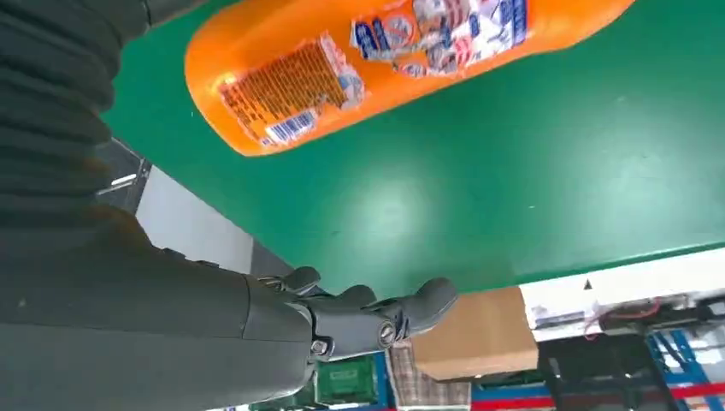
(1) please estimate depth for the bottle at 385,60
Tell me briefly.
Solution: About 19.2 cm from the camera.
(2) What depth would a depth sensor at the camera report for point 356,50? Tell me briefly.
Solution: Approximately 18.8 cm.
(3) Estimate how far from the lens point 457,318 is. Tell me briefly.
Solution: About 69.5 cm from the camera.
